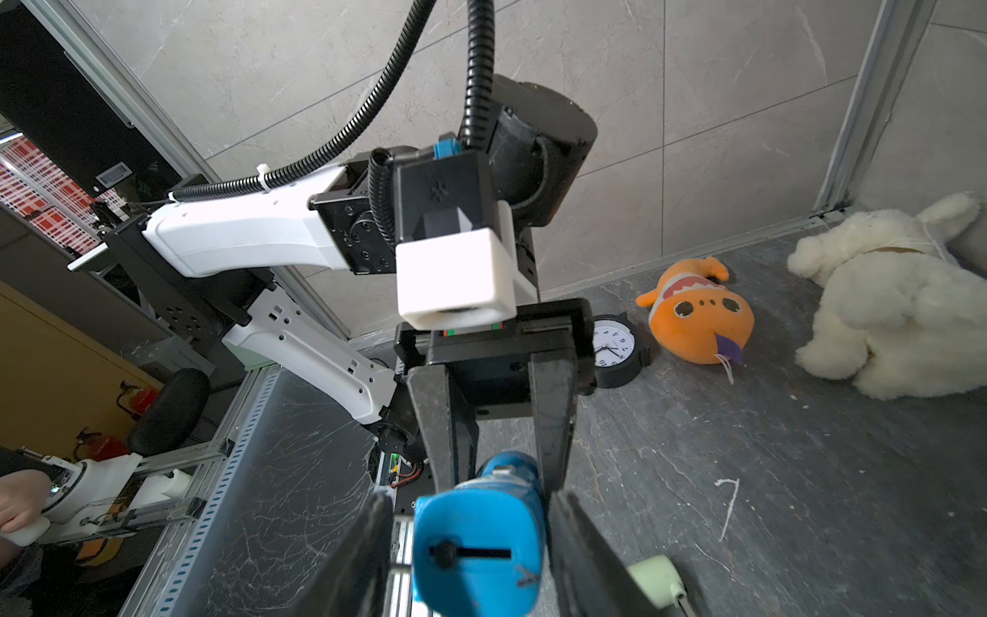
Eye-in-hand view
Relative to the jaws, the side-to-side position of the orange plush located at (x=700, y=314) is 28.4 centimeters to the right.
The gripper's remaining advance to be level with the orange plush located at (x=700, y=314) is 33.0 centimeters.
